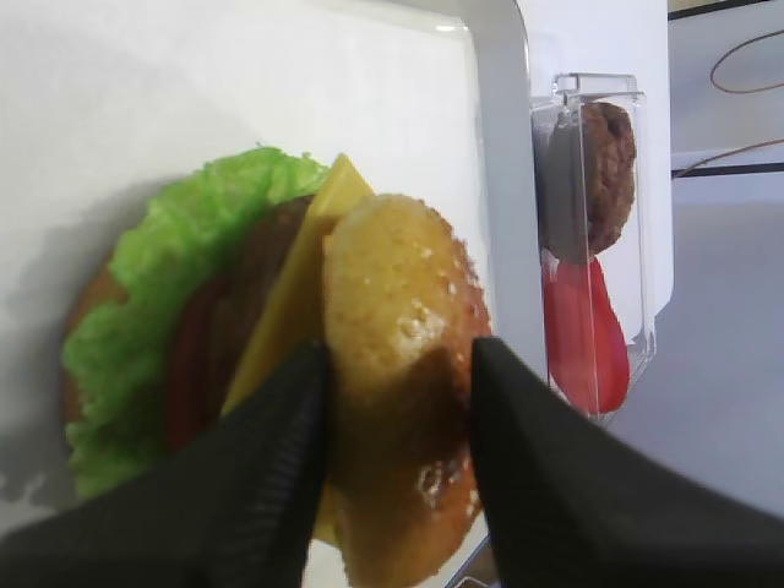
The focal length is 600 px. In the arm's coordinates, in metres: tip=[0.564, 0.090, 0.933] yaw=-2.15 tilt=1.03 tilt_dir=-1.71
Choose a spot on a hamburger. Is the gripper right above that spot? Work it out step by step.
Hamburger: pixel (267, 251)
Spot straight below the gripper: (399, 403)
Offset right in the image: about -0.007 m
Offset up in the image: about 0.031 m
Image right, in the arm's axes = (cos(yaw), sin(yaw)) = (cos(-2.15), sin(-2.15)) = (-0.547, -0.837)
Image up, in the arm's axes = (-sin(yaw), cos(yaw)) = (0.837, -0.547)
Move = offset right * image right + offset up * image up = -0.007 * (-0.547, -0.837) + 0.031 * (0.837, -0.547) = (0.030, -0.011) m
New position = tip + move = (0.564, 0.090) + (0.030, -0.011) = (0.594, 0.079) m
Distance to move = sqrt(0.030^2 + (-0.011)^2) = 0.032 m
Lined up (within 0.02 m)? 0.032 >= 0.02, so no
